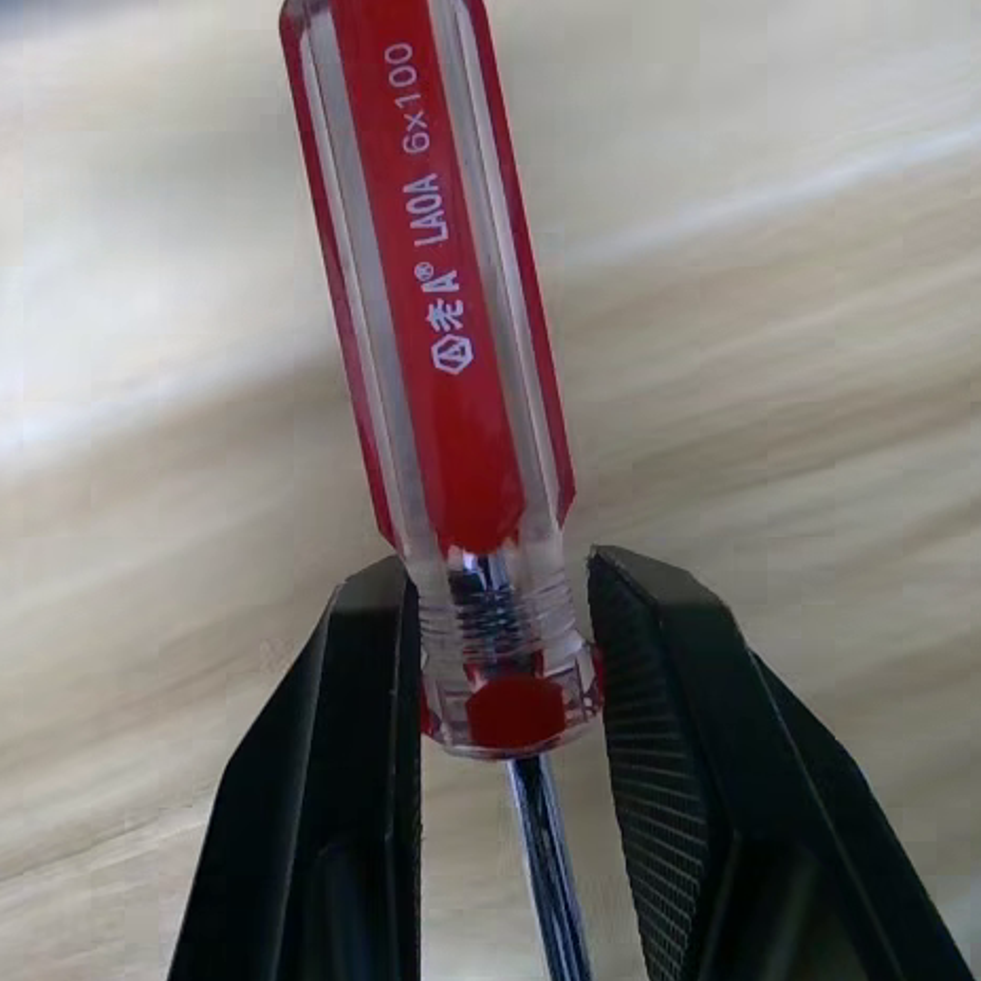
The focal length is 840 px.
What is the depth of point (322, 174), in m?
0.092
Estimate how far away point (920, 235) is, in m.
0.178
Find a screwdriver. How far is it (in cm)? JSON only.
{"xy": [398, 100], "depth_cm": 8.5}
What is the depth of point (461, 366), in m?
0.089
